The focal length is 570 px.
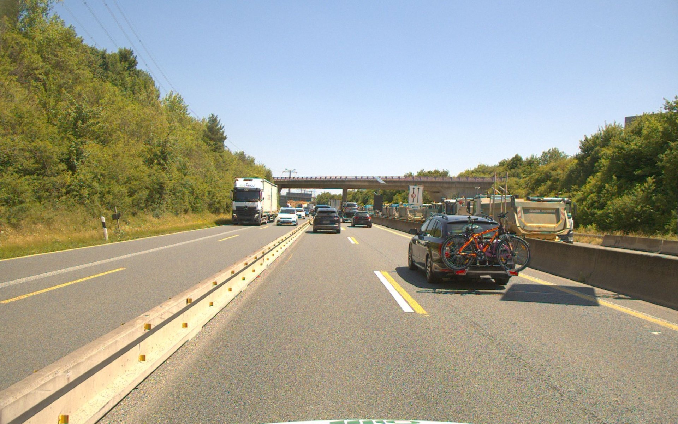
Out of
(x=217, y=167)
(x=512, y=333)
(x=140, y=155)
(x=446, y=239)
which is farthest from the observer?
(x=217, y=167)

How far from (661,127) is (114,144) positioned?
172 ft

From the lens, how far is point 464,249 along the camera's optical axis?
10845 mm

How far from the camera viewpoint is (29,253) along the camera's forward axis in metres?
17.5

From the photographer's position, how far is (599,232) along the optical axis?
5742 cm

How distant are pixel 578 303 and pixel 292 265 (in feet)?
26.2

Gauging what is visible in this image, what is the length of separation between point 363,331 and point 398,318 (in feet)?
3.49

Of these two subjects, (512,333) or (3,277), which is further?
(3,277)

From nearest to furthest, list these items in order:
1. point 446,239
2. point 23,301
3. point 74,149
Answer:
point 23,301, point 446,239, point 74,149

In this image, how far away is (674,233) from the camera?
148 feet

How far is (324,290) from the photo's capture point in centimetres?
1083

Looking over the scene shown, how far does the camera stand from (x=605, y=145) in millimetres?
76907

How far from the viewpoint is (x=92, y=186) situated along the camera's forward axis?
1213 inches

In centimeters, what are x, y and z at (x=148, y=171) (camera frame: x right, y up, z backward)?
(-1281, 233, -3720)

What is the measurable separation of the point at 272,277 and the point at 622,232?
48640 millimetres

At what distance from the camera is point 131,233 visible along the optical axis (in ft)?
94.1

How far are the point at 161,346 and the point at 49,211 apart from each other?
23928 millimetres

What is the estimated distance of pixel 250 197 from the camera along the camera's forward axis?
2058 inches

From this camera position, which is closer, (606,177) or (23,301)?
(23,301)

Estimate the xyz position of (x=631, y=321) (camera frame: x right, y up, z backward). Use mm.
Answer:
(4160, -1562, -8258)

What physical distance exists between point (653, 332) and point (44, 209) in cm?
2530

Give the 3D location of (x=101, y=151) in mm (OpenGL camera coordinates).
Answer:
(-14485, 3277, -34052)

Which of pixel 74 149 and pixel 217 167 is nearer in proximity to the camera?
pixel 74 149
